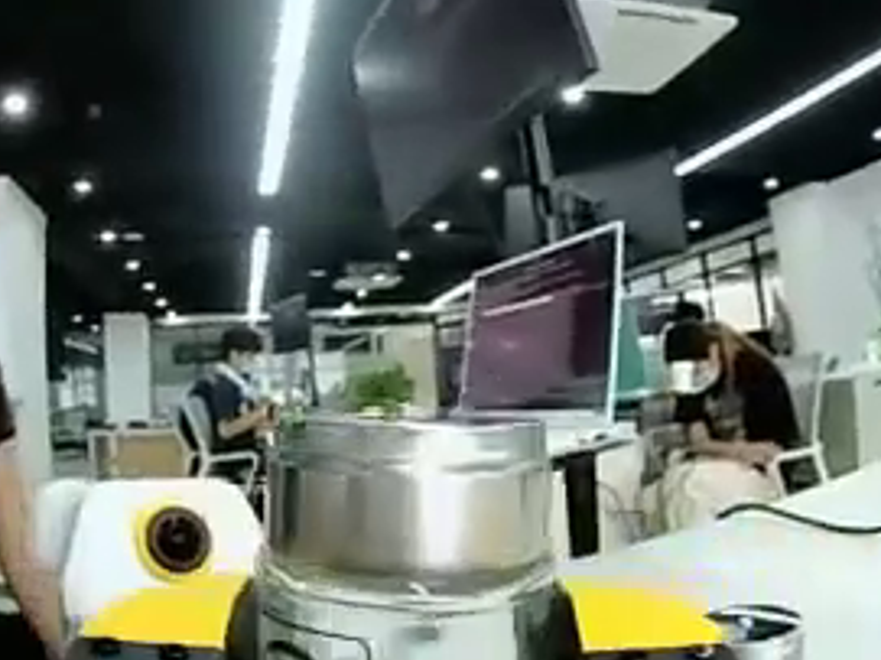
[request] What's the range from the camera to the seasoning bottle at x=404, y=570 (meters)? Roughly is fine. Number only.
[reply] 0.08
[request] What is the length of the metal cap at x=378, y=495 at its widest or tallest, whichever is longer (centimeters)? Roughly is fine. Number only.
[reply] 4
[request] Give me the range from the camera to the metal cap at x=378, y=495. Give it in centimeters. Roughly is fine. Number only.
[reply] 9
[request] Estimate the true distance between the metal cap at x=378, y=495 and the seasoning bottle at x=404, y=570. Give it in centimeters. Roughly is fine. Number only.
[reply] 1
